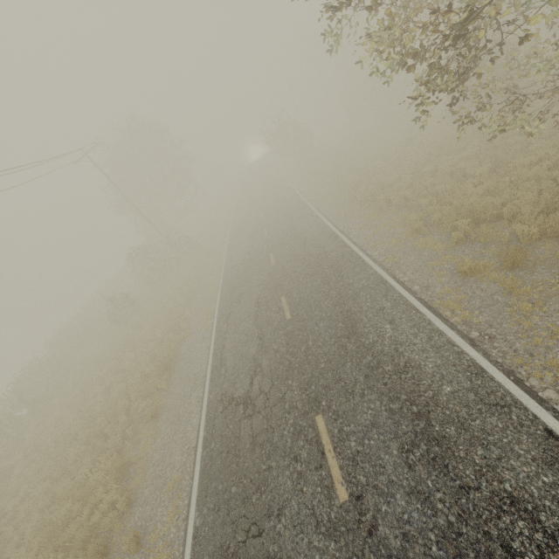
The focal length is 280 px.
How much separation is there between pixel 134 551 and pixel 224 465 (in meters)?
2.80

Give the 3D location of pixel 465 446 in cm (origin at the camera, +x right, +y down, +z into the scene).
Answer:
(316, 283, 473)

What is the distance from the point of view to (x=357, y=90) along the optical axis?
34719mm

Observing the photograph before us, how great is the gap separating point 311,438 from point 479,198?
9.45 m

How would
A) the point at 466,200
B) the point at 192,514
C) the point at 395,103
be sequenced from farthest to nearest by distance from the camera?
the point at 395,103, the point at 466,200, the point at 192,514

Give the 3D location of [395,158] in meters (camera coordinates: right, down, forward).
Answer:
(7.33, -7.66, 17.70)

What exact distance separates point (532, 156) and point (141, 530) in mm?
16720

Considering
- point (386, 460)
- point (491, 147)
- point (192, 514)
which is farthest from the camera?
point (491, 147)

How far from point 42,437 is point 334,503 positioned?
626 inches

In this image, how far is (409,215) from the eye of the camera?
38.4 feet

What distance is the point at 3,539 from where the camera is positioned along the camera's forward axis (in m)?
9.01

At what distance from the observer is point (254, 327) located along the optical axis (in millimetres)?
10969

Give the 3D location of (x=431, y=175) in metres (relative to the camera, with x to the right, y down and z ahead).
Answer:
(7.46, -5.09, 13.75)

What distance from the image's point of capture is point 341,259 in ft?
38.0

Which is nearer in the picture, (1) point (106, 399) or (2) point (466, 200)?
(2) point (466, 200)

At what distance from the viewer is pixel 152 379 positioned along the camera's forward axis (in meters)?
11.8

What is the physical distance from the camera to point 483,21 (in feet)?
14.5

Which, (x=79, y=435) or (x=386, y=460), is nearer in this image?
(x=386, y=460)

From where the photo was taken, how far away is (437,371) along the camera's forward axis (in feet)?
19.6

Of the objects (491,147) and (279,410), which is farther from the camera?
(491,147)

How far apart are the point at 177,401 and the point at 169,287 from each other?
1324 centimetres
